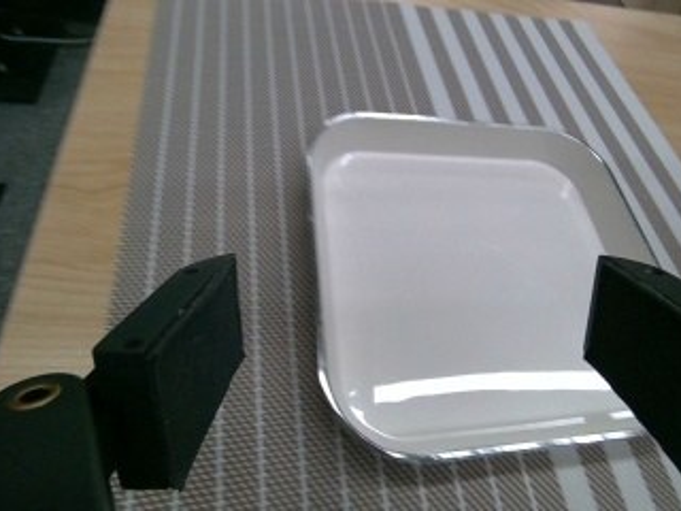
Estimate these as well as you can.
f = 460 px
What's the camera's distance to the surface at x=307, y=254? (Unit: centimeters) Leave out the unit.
19.2
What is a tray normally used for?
Holding or carrying items
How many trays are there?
One
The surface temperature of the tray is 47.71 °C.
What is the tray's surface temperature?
47.71 °C
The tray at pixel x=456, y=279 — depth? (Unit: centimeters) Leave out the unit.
19.5
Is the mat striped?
Yes, it is
